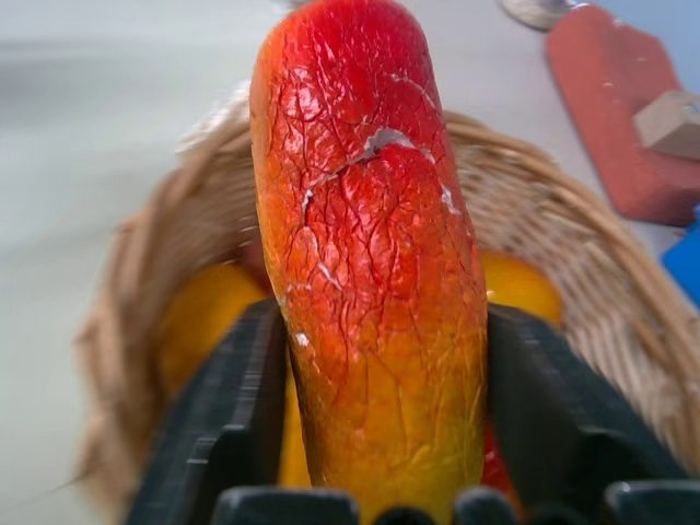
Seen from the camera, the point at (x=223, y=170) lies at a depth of 15.1 centimeters.
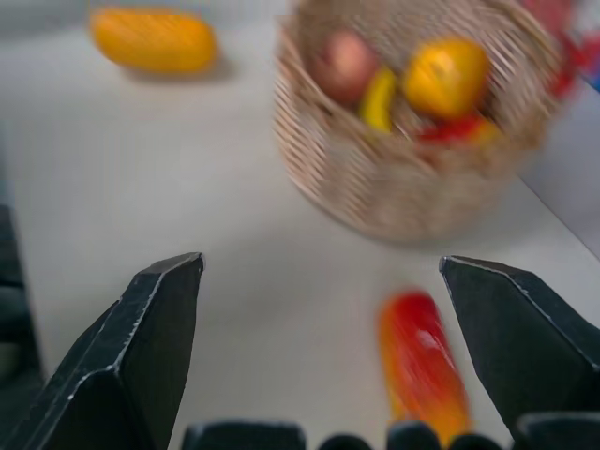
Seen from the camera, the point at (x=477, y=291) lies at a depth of 8.7 centimeters.
